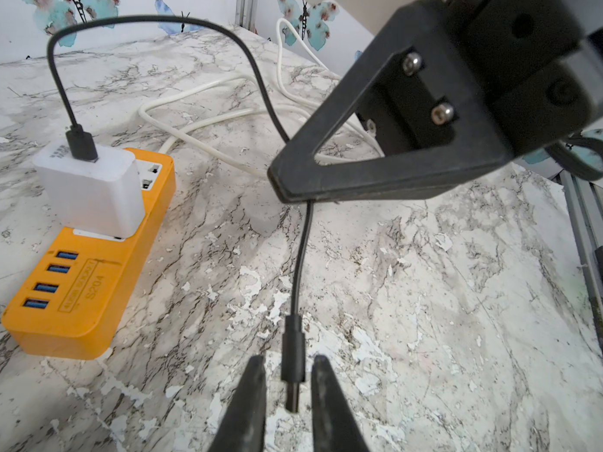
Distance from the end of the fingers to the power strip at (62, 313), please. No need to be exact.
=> roughly 14 cm
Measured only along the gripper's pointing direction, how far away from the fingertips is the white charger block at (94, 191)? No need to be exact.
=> roughly 10 cm
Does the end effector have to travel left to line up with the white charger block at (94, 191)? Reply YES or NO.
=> YES
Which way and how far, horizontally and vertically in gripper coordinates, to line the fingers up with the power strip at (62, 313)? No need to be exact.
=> 12 cm left, 4 cm down
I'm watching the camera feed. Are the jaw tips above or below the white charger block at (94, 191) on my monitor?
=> below
